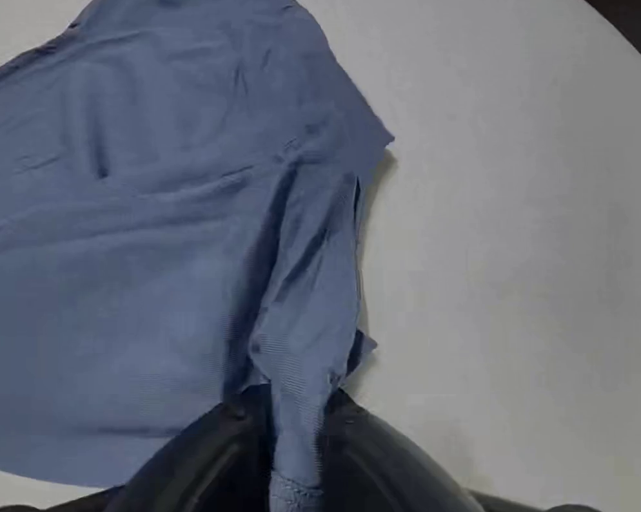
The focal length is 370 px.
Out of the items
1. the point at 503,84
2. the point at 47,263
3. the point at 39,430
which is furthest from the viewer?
the point at 503,84

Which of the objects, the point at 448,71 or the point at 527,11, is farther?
the point at 527,11

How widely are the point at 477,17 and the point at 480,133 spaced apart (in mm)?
167

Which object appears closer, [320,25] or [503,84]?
[503,84]

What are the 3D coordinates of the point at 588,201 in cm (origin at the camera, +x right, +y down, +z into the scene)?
(15.4, -2.9, 17.4)

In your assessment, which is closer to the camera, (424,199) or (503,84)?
(424,199)

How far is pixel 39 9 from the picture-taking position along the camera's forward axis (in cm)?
32.6

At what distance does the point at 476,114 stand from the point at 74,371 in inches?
10.19

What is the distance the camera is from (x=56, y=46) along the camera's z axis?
0.729ft

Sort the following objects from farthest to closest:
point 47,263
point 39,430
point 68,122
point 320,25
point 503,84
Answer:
point 320,25
point 503,84
point 68,122
point 47,263
point 39,430

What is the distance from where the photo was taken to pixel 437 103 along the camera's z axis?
0.669 ft

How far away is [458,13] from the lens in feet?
0.873

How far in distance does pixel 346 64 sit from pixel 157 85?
0.411 ft

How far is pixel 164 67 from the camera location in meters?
0.214

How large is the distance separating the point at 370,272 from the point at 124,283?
0.367ft

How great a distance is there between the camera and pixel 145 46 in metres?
0.223

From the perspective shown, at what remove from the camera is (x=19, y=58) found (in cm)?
21.4

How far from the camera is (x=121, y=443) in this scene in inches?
5.19

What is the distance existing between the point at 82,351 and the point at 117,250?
0.051 metres

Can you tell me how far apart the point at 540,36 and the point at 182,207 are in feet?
1.103

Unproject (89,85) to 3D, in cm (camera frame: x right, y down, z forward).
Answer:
(-15.7, -11.5, 19.9)

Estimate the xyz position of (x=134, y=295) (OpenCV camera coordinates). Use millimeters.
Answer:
(-84, 19, 152)

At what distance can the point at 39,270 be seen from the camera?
154mm
